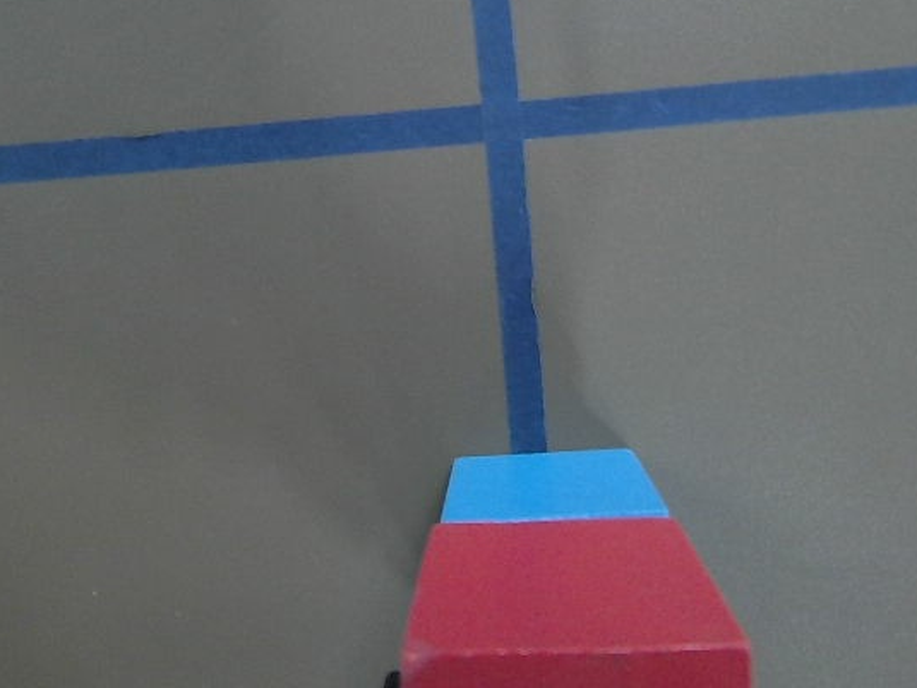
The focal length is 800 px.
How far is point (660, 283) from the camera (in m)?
0.213
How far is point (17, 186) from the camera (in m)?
0.212
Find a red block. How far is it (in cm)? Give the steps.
Location: (578, 611)
Endpoints: (413, 603), (724, 603)
Apparent span = 724 - 413 = 311 px
True span: about 5.1 cm
Distance from the camera = focal length * true span / apparent span = 800 * 5.1 / 311 = 13.1 cm
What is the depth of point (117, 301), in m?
0.214
